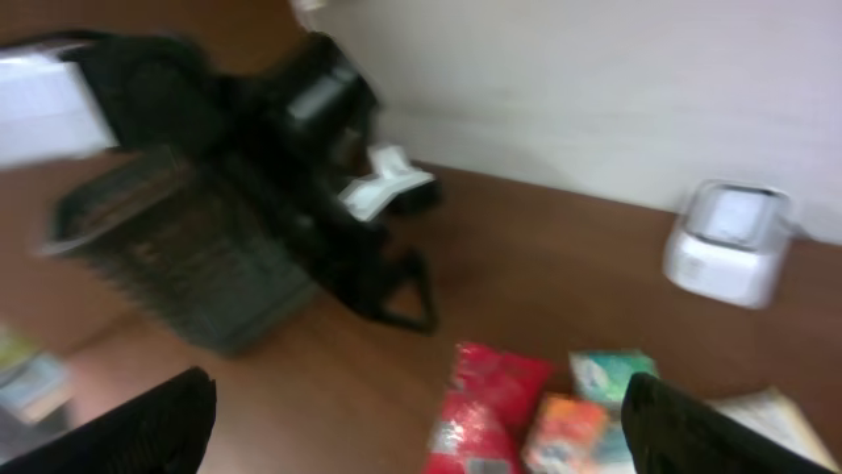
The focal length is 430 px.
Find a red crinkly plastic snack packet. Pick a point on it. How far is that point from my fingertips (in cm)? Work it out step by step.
Where the fingertips would meet: at (416, 392), depth ≈ 9.5 cm
Red crinkly plastic snack packet: at (497, 379), depth ≈ 44.1 cm
Ahead = object depth − fingertip depth = 44.1 − 9.5 = 34.6 cm
Right of the fingertips ≈ 8.4 cm
Down from the fingertips ≈ 11.4 cm
Total distance = √(ahead² + right² + down²) = √(34.6² + 8.4² + 11.4²) = 37.4 cm
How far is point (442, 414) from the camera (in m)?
0.487
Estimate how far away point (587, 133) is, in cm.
66.9
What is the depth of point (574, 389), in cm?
46.3
